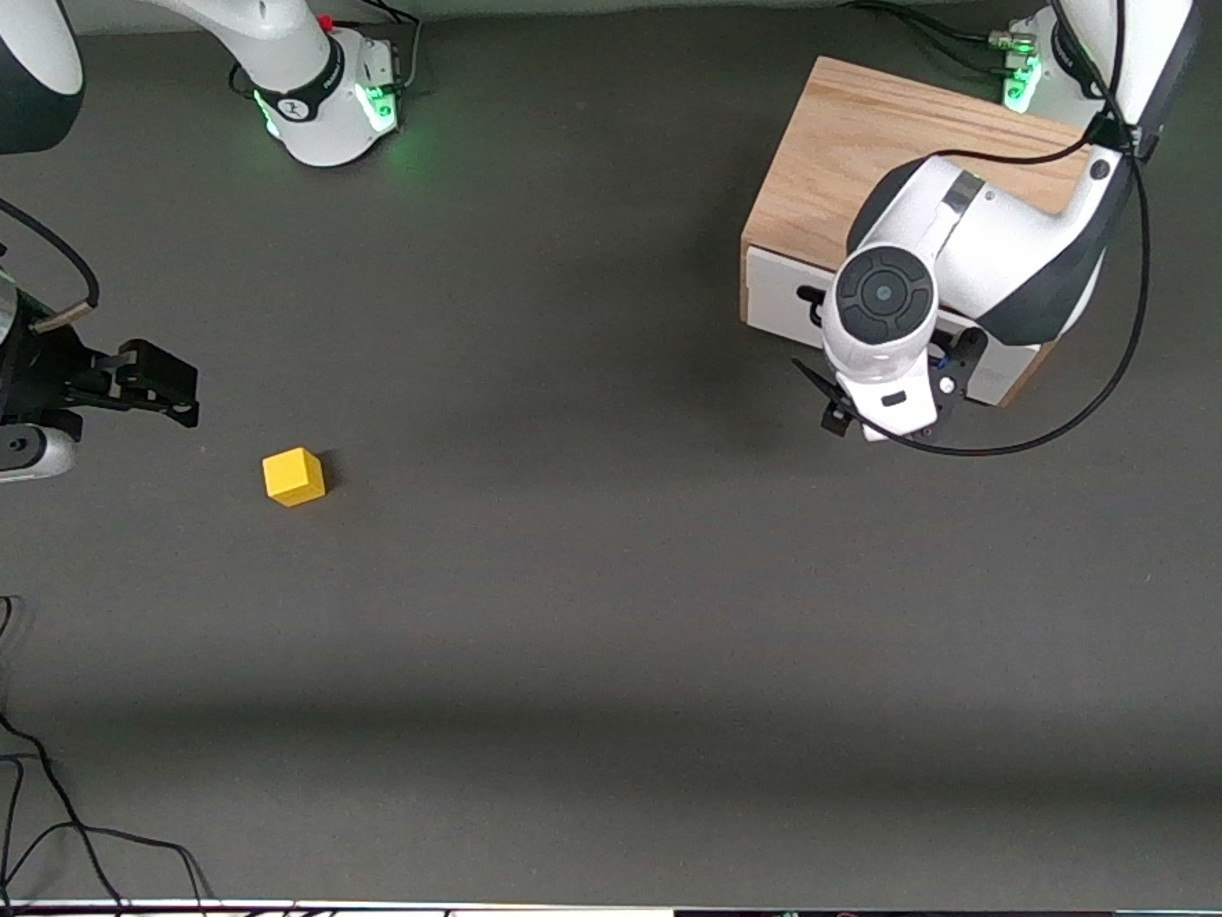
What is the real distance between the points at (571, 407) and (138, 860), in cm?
67.6
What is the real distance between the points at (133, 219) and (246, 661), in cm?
65.6
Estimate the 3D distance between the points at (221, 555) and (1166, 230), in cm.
125.2
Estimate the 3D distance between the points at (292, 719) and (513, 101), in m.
0.859
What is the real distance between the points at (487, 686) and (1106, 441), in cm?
78.1
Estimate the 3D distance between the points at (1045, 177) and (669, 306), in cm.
46.7
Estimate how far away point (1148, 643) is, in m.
0.994
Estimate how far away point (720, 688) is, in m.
1.000
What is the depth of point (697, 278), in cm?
118.2
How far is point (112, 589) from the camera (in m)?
1.064
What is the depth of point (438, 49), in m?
1.326
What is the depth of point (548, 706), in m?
1.002
